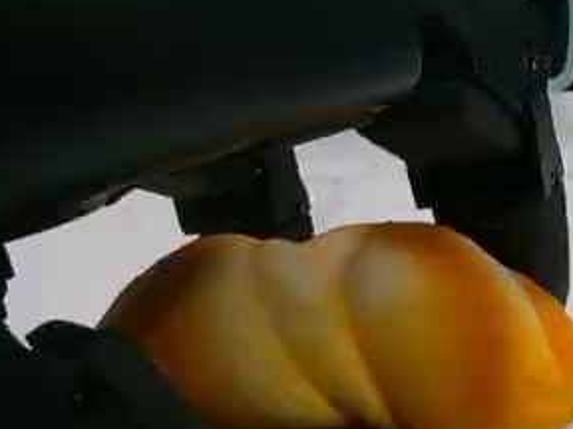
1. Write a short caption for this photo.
A robot hand with black fingers closes in on a golden, twisted loaf.
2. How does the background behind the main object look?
The background is a plain, pale, whitish surface.
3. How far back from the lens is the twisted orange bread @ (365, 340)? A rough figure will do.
114 mm
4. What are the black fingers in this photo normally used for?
They are normally used for gripping and holding objects.
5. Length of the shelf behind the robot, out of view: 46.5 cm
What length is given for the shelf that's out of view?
The shelf's length is given as 46.5 cm.
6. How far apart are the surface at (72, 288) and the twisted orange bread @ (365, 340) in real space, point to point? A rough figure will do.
212 mm
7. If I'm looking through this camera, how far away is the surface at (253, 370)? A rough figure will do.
109 mm
